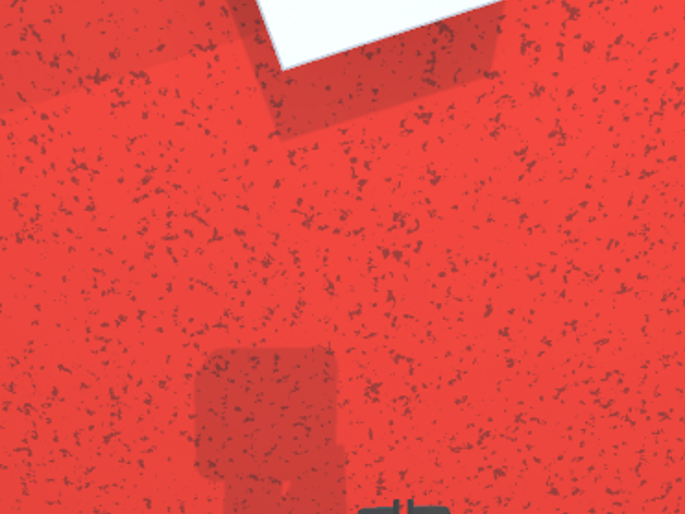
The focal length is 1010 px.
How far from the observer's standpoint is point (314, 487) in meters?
0.296

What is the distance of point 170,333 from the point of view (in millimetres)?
277

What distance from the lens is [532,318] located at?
0.890ft

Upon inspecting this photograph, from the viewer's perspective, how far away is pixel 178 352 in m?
0.280

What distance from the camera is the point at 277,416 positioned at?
0.287 m

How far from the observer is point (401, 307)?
27.2 centimetres

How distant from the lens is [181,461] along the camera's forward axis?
29.4 centimetres

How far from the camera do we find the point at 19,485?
29.9 centimetres

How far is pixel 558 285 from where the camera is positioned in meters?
0.267
